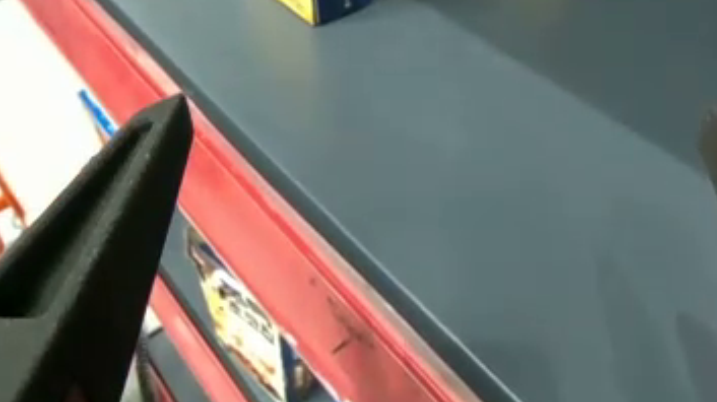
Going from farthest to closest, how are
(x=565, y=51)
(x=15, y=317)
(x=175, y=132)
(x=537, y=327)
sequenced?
(x=565, y=51) → (x=537, y=327) → (x=175, y=132) → (x=15, y=317)

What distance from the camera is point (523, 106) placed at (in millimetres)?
297

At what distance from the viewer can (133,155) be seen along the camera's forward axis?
0.351ft

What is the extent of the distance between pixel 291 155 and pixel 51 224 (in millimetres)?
195

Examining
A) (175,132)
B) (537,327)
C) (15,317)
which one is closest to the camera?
(15,317)

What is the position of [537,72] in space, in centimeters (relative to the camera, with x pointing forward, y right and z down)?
(31.1, 8.6, -6.2)

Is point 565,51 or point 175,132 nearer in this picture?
point 175,132

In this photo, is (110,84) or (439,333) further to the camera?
(110,84)

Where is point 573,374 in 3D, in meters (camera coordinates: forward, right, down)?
(0.219, 0.070, 0.056)

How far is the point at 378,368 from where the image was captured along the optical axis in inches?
9.70

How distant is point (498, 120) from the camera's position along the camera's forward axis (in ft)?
0.960

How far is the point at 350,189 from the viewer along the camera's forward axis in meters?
0.272

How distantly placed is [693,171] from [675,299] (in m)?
0.064

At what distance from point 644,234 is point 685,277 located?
0.070 feet

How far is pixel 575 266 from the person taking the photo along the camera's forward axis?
0.244m

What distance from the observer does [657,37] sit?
1.060 ft

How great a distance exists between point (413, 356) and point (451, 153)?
0.093 meters

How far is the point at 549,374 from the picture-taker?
0.219 metres

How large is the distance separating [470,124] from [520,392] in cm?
12.2

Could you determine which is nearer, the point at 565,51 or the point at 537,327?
the point at 537,327

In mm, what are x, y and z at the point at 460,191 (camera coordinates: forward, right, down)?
(269, 41, -4)

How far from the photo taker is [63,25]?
0.410 m
